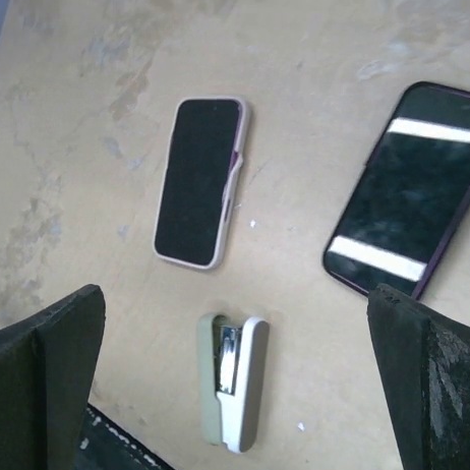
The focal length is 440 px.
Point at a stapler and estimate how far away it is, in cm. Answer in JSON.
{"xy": [231, 343], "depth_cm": 34.8}
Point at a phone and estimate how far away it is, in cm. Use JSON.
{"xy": [447, 131], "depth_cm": 29.0}
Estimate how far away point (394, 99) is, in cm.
32.3
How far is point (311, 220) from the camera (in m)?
0.347
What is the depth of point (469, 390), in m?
0.084
